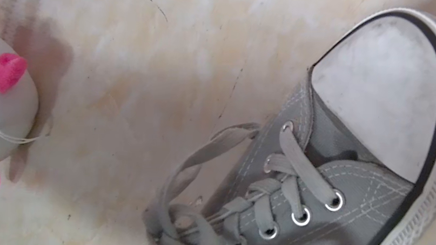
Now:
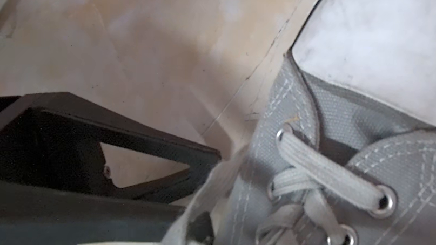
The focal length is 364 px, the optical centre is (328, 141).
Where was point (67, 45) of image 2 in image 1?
[91, 129]
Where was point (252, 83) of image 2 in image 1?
[223, 119]
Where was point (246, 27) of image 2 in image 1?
[215, 82]
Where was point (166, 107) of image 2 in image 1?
[166, 153]
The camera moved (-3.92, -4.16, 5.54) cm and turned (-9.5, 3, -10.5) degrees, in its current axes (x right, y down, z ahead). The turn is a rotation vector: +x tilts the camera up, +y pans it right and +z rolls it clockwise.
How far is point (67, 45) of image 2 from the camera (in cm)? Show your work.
Same point in image 1: (91, 129)
Lens distortion: small, but non-square pixels can throw off triangulation
Estimated depth: about 25.9 cm
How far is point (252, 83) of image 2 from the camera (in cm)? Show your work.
Same point in image 1: (223, 119)
Lens distortion: small
Without the rotation = (223, 119) rotated by (9.5, -3, 10.5) degrees = (210, 35)
Parallax in y = 35 - 83 = -48 px
Pixels from centre = 35 - 141 = -106 px
Depth = (focal length * move down - pixels from centre * move ahead) / parallax = (364 * (-4.16) - (-106) * 5.54) / (-48) = (-1514.24 - (-587.24)) / (-48) = -927 / (-48) = 19.3 cm
